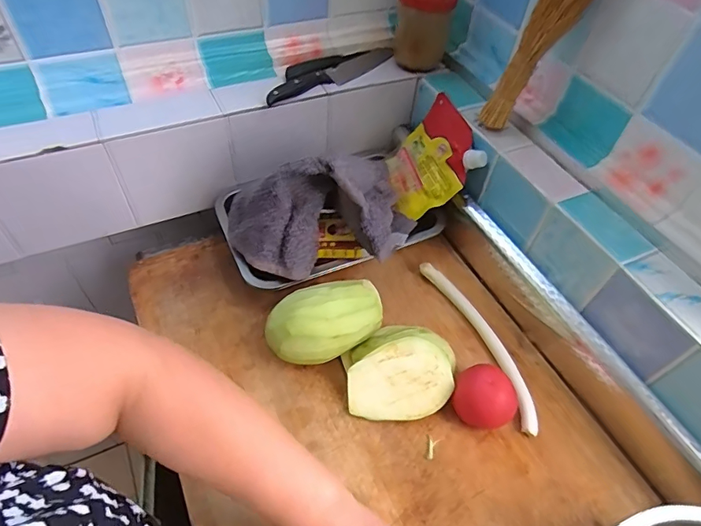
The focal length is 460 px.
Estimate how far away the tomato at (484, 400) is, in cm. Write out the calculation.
Edge pixels: (451, 399), (517, 399)
True size ≈ 7.4 cm
Size in the image = 517 - 451 = 66 px
Depth = focal length · true size / size in the image = 460 · 7.4 / 66 = 51.6 cm
